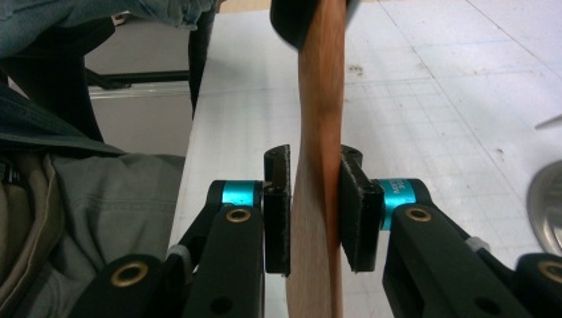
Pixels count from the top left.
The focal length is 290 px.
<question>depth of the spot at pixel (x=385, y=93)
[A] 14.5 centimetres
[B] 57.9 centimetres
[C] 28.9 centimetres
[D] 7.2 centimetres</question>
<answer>C</answer>
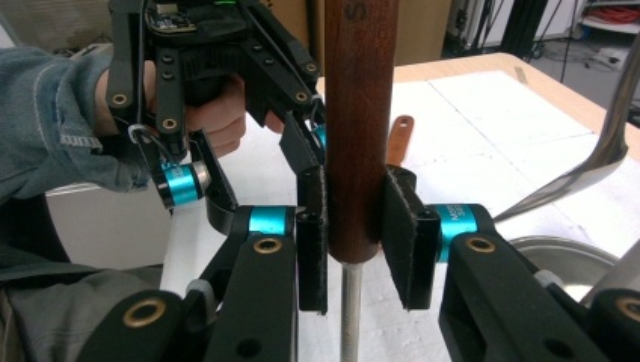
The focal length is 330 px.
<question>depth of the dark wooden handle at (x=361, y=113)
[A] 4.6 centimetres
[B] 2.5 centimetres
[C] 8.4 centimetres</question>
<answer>C</answer>
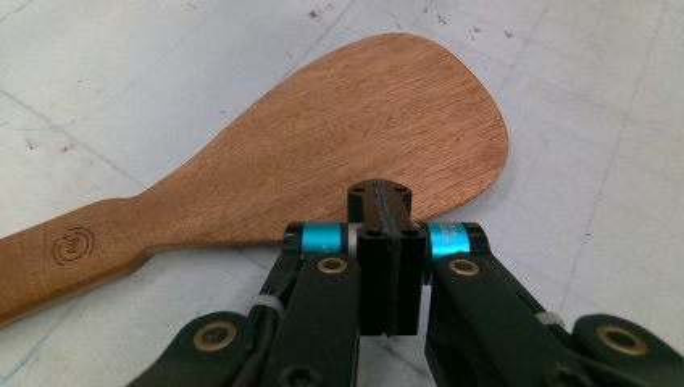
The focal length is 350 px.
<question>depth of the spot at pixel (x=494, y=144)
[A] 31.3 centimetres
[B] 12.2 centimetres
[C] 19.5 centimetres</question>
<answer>B</answer>
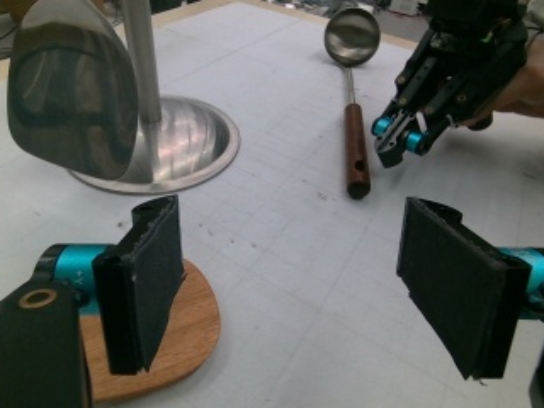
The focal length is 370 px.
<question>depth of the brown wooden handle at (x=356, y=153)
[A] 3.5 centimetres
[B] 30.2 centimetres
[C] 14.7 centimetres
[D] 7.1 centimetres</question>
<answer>B</answer>
